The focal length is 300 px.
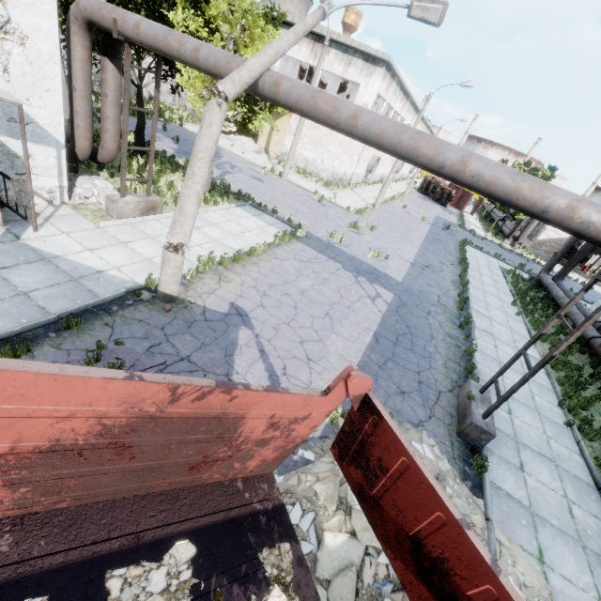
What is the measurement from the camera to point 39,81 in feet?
25.0

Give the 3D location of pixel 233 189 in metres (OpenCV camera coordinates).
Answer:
(-3.77, -6.25, 16.88)

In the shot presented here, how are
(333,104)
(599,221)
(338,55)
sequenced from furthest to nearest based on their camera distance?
(338,55) → (333,104) → (599,221)

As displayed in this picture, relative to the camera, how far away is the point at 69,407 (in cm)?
162

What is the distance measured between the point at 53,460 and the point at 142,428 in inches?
19.3

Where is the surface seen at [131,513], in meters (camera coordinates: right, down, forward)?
(-1.35, 1.70, 2.40)

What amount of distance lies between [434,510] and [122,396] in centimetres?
264

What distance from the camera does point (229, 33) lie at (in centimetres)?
1079

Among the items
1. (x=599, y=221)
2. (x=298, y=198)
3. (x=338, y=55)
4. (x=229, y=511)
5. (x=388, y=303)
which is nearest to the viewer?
(x=229, y=511)

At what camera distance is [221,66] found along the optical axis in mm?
6641

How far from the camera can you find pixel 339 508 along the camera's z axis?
4.22 meters

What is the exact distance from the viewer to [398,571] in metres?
3.13

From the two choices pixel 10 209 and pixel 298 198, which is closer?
pixel 10 209

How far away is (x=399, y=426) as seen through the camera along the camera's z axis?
674 cm

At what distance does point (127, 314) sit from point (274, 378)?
3.60 m

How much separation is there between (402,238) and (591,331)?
36.6ft

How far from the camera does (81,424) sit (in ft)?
5.72

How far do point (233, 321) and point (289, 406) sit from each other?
17.4ft

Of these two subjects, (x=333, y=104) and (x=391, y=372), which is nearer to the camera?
(x=333, y=104)

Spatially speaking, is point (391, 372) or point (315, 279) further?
point (315, 279)

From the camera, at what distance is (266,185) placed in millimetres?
20062

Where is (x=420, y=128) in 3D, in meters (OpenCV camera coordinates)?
(19.60, -28.21, 49.19)

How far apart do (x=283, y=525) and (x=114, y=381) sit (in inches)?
101
